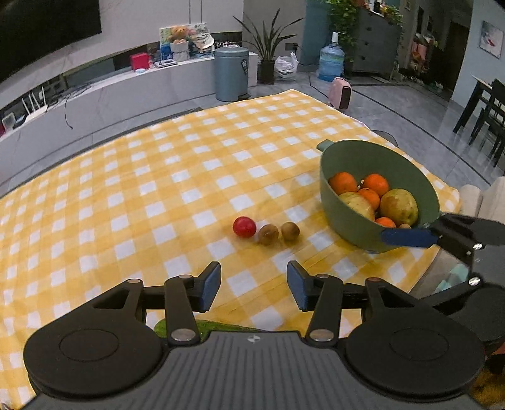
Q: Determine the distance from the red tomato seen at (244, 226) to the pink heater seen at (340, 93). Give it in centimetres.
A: 162 cm.
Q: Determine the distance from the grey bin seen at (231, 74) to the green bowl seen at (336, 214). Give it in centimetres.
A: 155 cm.
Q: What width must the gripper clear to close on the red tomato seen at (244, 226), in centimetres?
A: 3 cm.
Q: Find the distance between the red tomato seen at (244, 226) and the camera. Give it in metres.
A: 0.31 m.
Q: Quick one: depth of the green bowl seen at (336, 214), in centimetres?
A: 29 cm.
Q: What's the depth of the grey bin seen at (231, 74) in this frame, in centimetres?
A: 146 cm.
